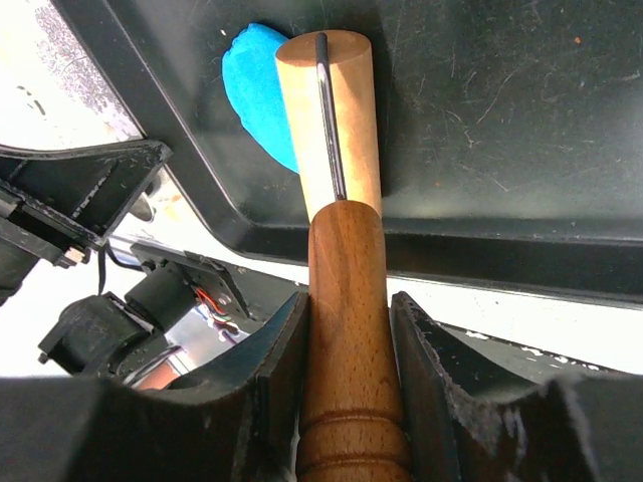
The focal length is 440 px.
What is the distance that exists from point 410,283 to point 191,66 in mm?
188

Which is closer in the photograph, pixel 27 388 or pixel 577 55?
pixel 27 388

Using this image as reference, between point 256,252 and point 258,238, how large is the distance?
12 mm

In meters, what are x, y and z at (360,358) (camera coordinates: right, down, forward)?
(0.010, 0.031, 0.114)

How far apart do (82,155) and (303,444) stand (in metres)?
0.257

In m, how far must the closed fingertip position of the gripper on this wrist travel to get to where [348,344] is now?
0.033

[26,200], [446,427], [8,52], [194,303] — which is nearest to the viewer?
[446,427]

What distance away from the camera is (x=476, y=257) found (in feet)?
0.692

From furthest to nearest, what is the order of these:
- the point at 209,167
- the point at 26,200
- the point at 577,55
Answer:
the point at 209,167 → the point at 26,200 → the point at 577,55

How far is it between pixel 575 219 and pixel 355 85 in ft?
0.354

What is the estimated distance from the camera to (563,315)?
21.6 centimetres

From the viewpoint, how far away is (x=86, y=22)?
0.275m

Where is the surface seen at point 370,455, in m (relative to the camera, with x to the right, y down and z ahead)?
(0.011, 0.048, 0.096)

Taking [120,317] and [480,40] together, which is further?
[120,317]

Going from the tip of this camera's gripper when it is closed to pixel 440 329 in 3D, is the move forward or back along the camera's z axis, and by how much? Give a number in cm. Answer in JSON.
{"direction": "back", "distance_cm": 4.7}

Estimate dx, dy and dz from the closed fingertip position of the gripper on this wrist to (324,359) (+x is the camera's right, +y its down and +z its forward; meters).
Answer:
(-0.010, 0.012, -0.033)

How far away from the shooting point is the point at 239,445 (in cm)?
6.2

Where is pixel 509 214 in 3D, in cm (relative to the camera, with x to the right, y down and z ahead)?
(8.7, -1.2, 19.5)

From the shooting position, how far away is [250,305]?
470 millimetres

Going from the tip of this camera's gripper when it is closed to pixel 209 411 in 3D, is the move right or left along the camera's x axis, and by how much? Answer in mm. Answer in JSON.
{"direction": "left", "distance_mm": 24}

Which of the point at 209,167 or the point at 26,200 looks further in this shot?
the point at 209,167

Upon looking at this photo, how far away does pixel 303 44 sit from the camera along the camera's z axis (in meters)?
0.176

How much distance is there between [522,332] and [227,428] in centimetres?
22.8

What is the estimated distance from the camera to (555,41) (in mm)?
139

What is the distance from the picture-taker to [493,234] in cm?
20.8

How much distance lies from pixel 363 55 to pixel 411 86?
0.094 feet

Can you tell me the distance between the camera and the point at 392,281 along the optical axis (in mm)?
286
